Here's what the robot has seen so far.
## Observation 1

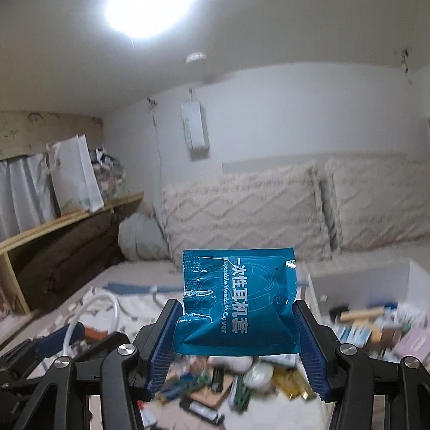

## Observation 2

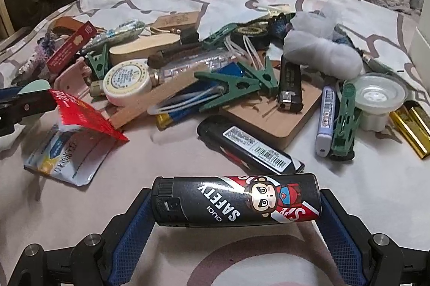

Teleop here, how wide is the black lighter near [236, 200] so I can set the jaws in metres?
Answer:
0.024 m
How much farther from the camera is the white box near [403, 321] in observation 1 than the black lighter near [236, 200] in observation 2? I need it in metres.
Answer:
0.277 m
